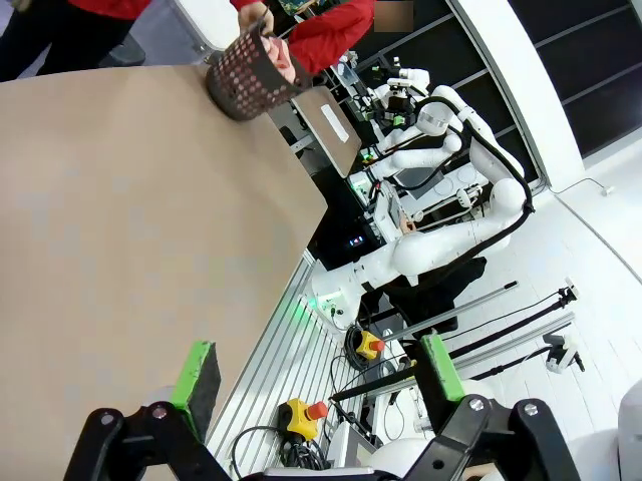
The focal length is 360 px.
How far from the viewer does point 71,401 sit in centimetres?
30.4

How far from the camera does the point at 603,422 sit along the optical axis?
5.816 feet

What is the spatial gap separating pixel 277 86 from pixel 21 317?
2.436 feet

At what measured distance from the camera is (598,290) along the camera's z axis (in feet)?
8.89

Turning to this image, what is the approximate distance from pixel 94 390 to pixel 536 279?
4.03 meters

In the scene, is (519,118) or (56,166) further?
(519,118)

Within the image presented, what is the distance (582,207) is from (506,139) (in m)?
1.43

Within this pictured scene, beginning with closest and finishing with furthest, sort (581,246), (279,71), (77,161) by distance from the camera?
(77,161) → (279,71) → (581,246)

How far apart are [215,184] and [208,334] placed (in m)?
0.33

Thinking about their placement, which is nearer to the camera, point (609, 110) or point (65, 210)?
point (65, 210)

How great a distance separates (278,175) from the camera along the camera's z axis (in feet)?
3.33

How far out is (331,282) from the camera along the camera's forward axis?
115.3 centimetres

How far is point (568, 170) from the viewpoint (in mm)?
4079

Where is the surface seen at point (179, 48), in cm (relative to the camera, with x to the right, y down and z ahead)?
(-66.8, -93.7, 145.9)

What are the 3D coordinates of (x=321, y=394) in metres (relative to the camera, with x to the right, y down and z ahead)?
(0.004, 0.420, 0.975)

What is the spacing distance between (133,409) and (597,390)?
116.94 inches

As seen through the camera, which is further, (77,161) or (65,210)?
(77,161)

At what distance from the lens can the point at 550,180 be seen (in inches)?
166.74

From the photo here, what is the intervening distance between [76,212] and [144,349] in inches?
8.08

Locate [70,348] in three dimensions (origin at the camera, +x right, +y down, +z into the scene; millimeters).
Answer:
(-283, 116, 334)

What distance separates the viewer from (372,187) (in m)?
2.17

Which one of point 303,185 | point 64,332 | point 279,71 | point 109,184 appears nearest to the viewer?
point 64,332

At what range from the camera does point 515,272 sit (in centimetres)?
376.0
